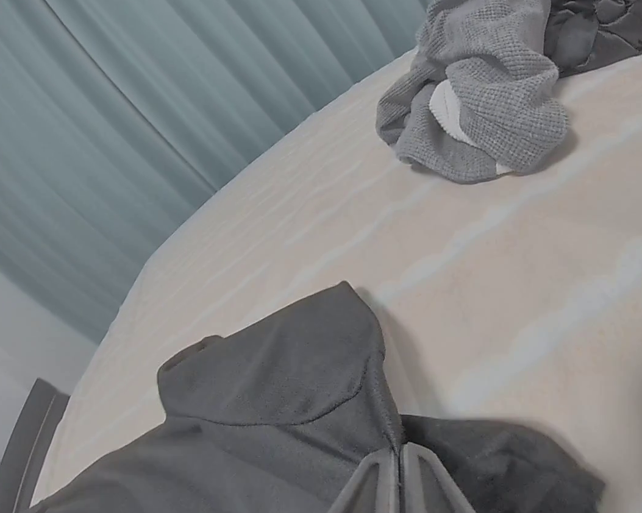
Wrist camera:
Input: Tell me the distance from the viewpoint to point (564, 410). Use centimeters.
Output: 7.6cm.
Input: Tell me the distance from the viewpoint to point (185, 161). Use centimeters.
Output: 143.8cm.
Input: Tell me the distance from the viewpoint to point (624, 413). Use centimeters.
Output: 6.1cm.
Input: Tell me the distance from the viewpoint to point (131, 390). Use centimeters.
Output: 39.4cm.
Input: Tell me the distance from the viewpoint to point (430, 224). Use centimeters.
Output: 19.1cm.
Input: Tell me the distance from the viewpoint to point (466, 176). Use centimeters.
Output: 19.0cm.
